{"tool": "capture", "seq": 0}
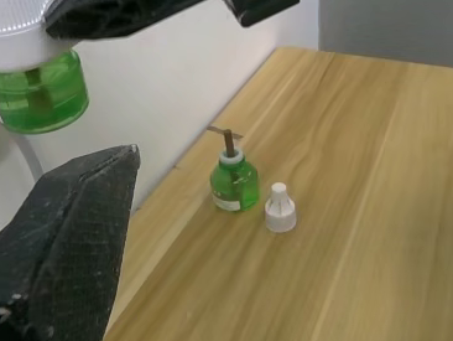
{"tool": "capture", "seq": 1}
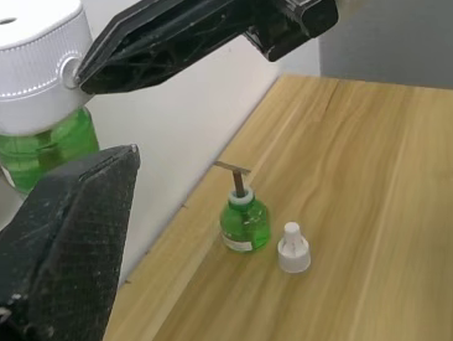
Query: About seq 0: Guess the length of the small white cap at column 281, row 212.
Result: Roughly 4.3cm at its longest.
